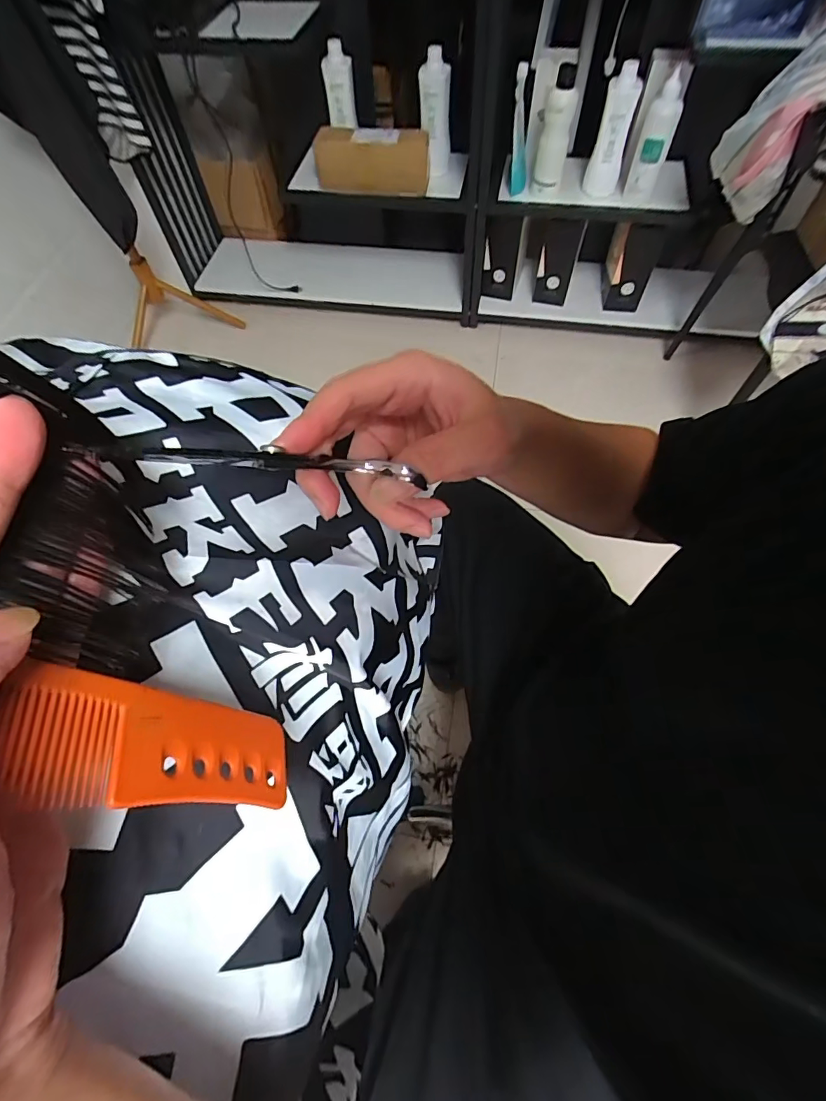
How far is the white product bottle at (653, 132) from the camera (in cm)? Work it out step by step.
Edges: (681, 65), (633, 199)
Real span ≈ 33.3 cm
Span in pixels = √((681 − 633)² + (199 − 65)²) = 142 px
Focal length ≈ 480 px
Distance = focal length × real span / span in pixels = 480 × 33.3 / 142 = 112.6 cm
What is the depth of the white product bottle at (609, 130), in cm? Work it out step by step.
Edges: (633, 59), (595, 200)
Real span ≈ 34.4 cm
Span in pixels = √((633 − 595)² + (200 − 59)²) = 146 px
Distance = focal length × real span / span in pixels = 480 × 34.4 / 146 = 113.1 cm
